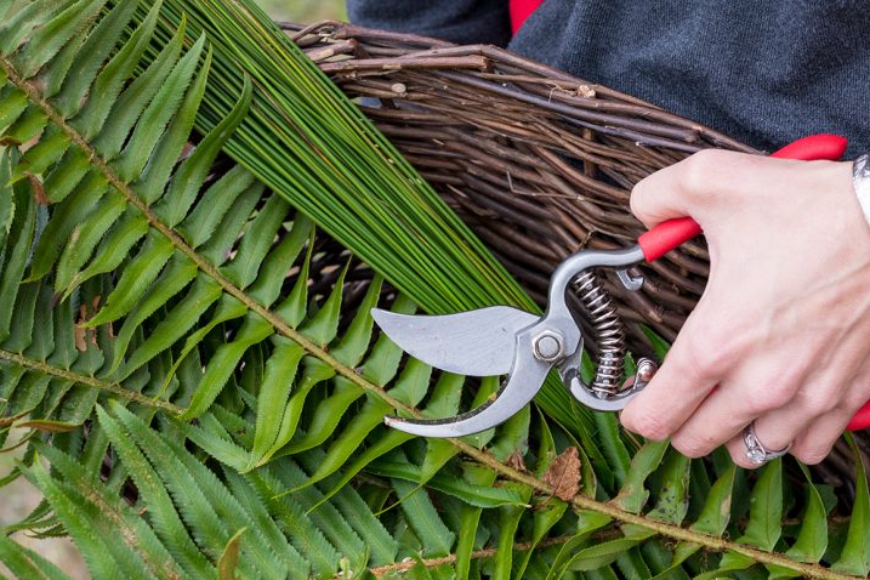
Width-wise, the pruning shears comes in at 56 mm.
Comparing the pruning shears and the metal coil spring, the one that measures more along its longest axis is the pruning shears.
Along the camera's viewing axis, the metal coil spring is 565 mm out.
